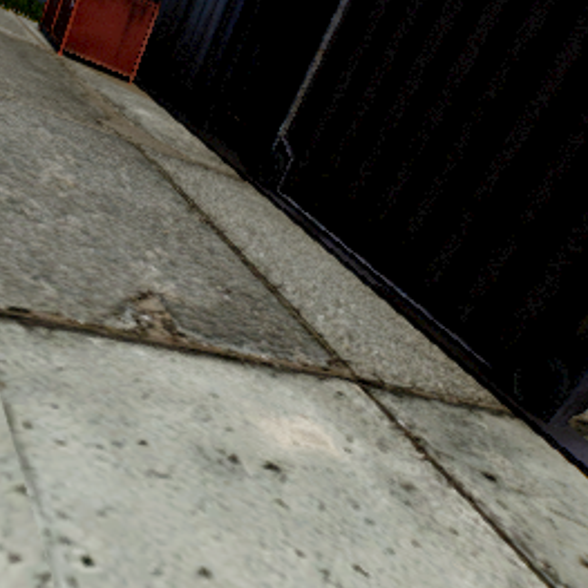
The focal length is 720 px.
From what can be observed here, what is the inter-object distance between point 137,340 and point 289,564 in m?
1.41

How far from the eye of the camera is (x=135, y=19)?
10.9 m

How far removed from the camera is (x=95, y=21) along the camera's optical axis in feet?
34.9

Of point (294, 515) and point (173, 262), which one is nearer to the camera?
point (294, 515)

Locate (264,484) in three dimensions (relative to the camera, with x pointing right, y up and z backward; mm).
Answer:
(-124, -754, -2754)

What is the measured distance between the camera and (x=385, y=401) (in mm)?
4189

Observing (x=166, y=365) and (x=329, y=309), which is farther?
(x=329, y=309)

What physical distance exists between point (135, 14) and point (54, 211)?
7381mm

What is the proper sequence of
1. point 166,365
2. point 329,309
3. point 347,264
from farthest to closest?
point 347,264
point 329,309
point 166,365

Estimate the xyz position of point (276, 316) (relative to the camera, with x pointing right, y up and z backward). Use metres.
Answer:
(-0.14, -0.16, -4.63)

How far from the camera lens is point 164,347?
135 inches

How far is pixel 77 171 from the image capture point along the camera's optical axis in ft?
18.1

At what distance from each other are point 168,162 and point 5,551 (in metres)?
5.93

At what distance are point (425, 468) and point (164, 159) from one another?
15.8 ft

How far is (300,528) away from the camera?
102 inches

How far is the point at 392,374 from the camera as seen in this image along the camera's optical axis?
15.3ft

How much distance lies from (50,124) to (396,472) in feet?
15.6

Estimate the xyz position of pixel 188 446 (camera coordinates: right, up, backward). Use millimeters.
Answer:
(-421, -604, -2735)

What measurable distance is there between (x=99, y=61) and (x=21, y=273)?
27.4ft

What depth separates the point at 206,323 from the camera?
3.97 metres

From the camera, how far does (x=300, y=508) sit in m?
2.72

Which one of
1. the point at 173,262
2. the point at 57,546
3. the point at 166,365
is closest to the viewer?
the point at 57,546
